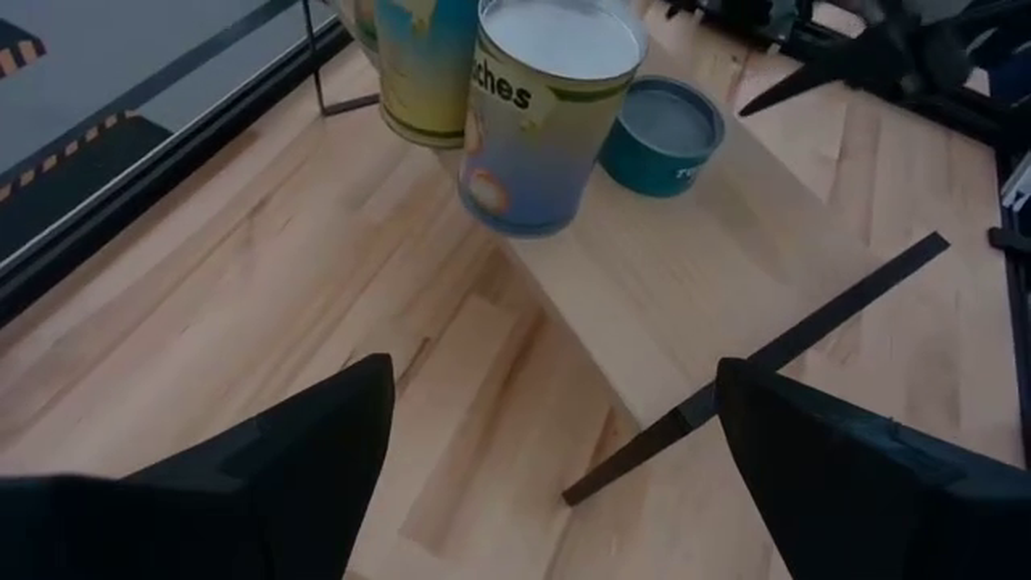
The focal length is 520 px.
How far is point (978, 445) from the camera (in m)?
0.430
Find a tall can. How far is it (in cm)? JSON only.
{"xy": [548, 105], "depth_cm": 19.6}
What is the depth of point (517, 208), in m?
0.249
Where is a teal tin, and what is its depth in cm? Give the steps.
Pixel: (661, 137)
Endpoints: (636, 193), (689, 87)
Size in pixels = sqrt((689 - 636)^2 + (193 - 87)^2) = 119 px
Physical size: about 7.3 cm
Depth = focal length * physical size / size in pixels = 520 * 7.3 / 119 = 31.9 cm
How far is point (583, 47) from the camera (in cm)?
19.9
